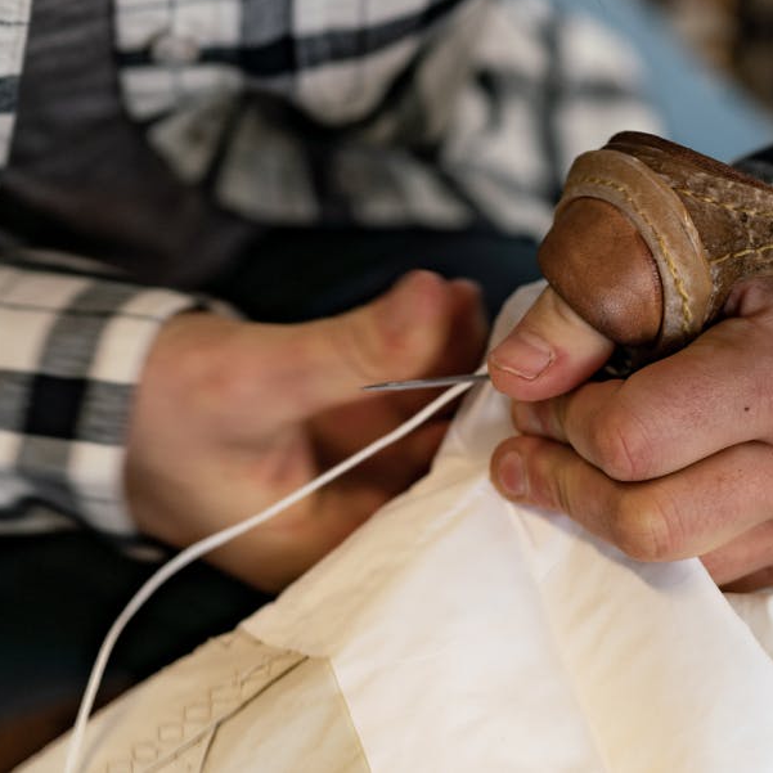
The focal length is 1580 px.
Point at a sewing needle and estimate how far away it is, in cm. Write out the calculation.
Pixel: (427, 382)
Edges: (362, 389), (489, 377)
Apparent size = sqrt((489 - 362)^2 + (389 - 377)^2) = 128 px
Actual size ≈ 3.3 cm
Depth = focal length * actual size / apparent size = 1580 * 3.3 / 128 = 40.7 cm
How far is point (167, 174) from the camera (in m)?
0.546
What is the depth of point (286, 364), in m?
0.447
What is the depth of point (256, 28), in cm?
50.2
